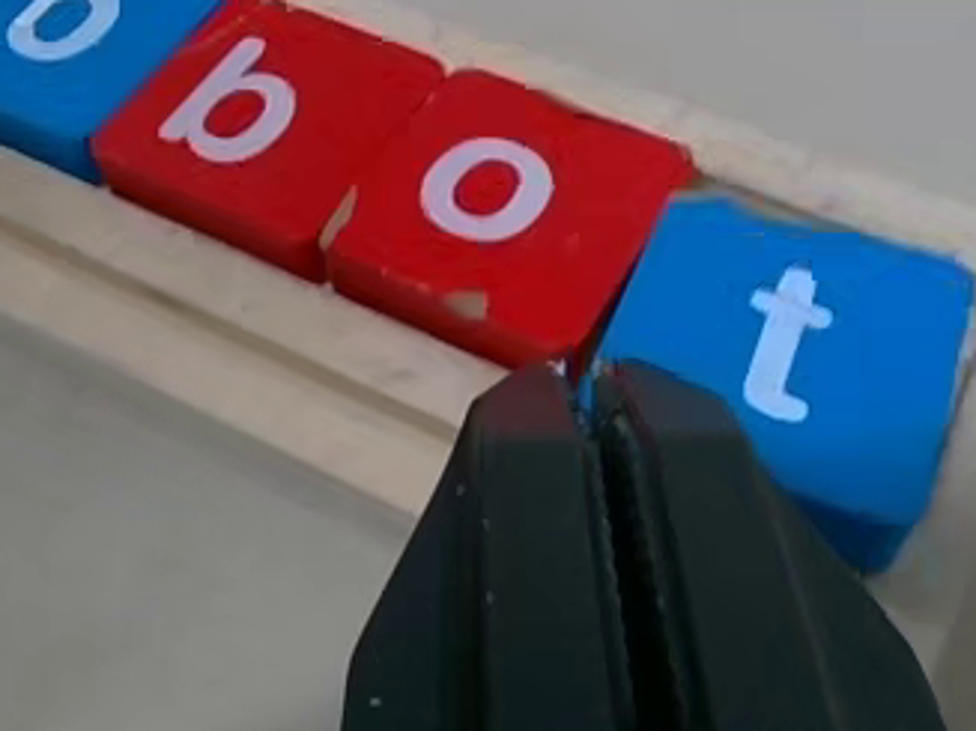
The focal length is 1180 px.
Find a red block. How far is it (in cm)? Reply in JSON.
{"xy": [499, 222], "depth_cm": 12.6}
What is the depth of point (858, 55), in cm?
14.7
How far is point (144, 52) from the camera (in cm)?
14.4
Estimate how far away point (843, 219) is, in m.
0.132
